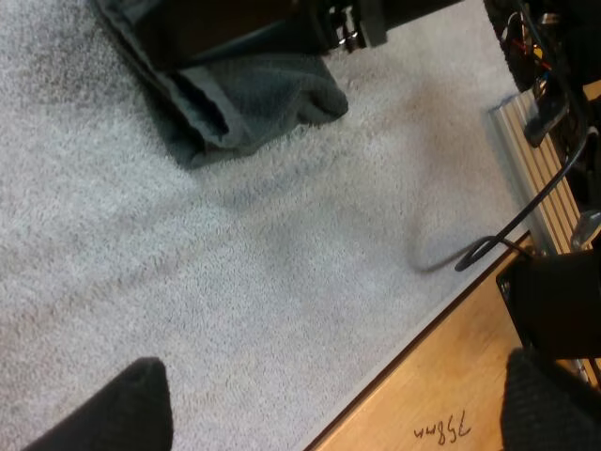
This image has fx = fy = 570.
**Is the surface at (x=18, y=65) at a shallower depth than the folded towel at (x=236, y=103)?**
yes

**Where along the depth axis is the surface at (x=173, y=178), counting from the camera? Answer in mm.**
The depth is 326 mm.

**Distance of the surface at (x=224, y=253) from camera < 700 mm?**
yes

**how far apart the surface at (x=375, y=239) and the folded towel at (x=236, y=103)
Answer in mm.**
I get 147 mm.

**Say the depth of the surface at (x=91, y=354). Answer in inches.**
11.0 in, roughly.

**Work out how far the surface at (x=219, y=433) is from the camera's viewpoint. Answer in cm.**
It's roughly 31.7 cm from the lens.

